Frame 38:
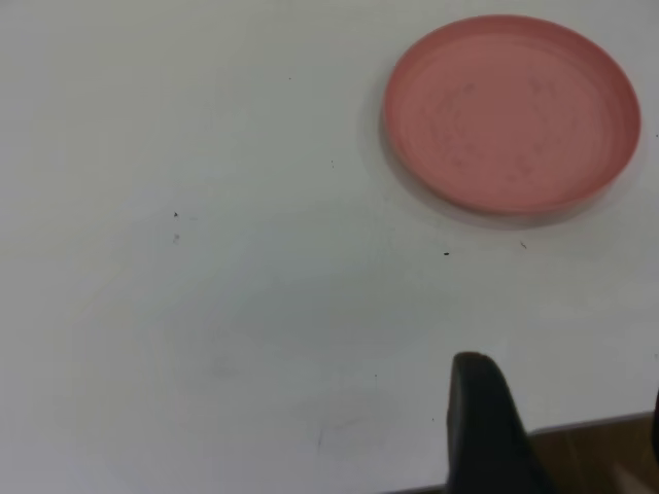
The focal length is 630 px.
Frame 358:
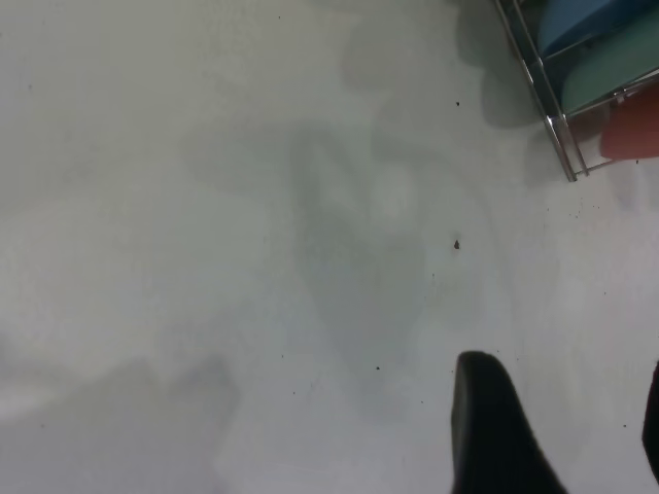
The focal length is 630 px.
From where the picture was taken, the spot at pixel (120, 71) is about 23.6 cm away.
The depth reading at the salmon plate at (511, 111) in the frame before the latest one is 52.5 cm.
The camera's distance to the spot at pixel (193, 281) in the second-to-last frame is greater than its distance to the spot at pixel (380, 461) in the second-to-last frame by 6.4 cm.
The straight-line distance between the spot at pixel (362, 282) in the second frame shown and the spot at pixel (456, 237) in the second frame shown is 6.9 cm.
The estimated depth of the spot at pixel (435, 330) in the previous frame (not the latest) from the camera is 44.3 cm.
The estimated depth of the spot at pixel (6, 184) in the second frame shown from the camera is 20.7 cm.
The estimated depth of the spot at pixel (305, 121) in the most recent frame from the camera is 28.3 cm.
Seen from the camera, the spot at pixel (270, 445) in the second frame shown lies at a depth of 24.6 cm.
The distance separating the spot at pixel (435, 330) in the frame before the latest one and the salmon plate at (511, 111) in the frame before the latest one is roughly 20.5 cm.
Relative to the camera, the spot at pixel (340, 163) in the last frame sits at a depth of 29.1 cm.
